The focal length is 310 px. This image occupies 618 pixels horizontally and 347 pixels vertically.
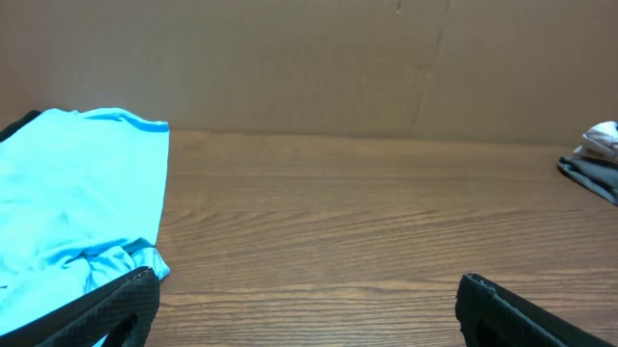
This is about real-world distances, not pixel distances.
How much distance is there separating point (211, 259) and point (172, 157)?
0.775 feet

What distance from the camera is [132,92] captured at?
53.9 centimetres

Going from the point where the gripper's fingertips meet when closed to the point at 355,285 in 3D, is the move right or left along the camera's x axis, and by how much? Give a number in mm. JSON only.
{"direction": "right", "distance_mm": 46}

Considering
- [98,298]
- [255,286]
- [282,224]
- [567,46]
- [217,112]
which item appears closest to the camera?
[98,298]

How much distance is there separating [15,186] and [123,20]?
290 millimetres

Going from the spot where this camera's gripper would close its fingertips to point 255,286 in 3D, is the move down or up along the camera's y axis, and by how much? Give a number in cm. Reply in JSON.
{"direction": "down", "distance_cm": 7.4}

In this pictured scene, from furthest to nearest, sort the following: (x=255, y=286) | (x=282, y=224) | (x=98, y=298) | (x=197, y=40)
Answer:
1. (x=197, y=40)
2. (x=282, y=224)
3. (x=255, y=286)
4. (x=98, y=298)

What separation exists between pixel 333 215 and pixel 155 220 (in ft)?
0.70

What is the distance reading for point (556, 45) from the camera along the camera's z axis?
64.1cm

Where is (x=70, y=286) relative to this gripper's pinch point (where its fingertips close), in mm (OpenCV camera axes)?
(-182, 52, 142)

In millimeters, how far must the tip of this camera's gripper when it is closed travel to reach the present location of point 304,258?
249

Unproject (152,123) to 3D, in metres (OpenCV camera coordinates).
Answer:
(-0.280, -0.089, 0.552)

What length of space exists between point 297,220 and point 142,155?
270 millimetres

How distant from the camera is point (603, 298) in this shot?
13.36 inches

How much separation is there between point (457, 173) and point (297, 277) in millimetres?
392

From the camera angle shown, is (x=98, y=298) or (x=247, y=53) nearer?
(x=98, y=298)

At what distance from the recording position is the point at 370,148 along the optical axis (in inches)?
24.17

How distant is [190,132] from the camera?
1.913 feet

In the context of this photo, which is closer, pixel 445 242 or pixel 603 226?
pixel 445 242

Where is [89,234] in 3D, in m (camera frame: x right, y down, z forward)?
(-0.221, 0.061, 0.311)

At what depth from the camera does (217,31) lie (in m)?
0.51

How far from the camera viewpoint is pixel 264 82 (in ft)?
1.88

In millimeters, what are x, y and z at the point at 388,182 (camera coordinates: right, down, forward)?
(126, 14, 506)

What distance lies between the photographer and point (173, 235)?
0.34 meters

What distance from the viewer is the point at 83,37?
0.48m

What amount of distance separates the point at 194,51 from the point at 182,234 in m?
0.33

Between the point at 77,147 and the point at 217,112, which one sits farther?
the point at 217,112
